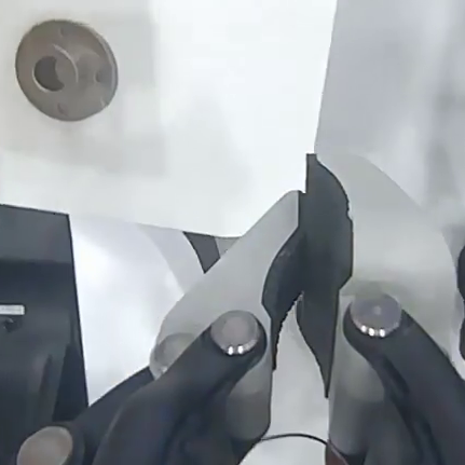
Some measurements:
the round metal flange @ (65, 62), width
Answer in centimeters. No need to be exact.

Probably around 5cm.

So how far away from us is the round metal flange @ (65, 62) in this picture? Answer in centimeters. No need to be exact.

Approximately 27cm.

